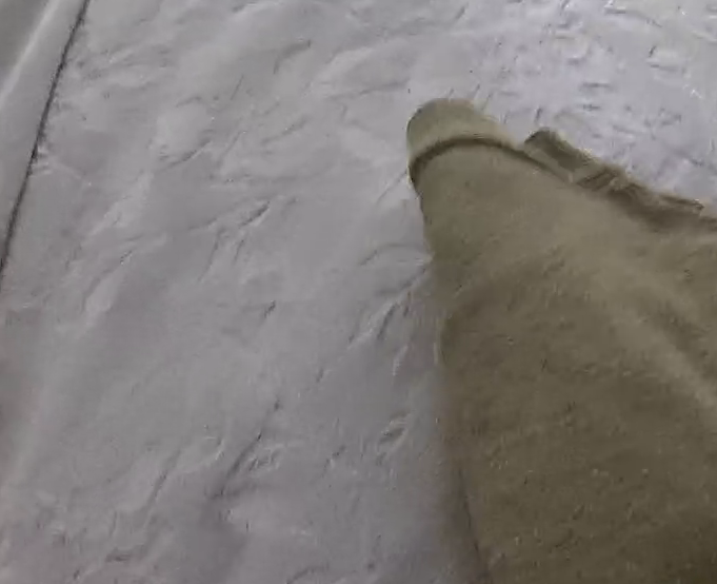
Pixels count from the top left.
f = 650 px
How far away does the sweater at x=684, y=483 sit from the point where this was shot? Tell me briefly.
144mm from the camera.
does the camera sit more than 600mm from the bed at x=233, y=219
Nope.
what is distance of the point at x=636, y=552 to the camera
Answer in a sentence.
It's 137mm away.
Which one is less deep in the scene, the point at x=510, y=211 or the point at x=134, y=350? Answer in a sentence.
The point at x=510, y=211 is closest.
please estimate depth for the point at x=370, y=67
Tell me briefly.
Estimated at 311mm.
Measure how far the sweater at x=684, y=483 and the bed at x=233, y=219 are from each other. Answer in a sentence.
I'd say 194mm.
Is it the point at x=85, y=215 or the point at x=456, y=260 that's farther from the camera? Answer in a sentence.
The point at x=85, y=215 sits farther back.
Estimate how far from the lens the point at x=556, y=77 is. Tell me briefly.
About 305mm.
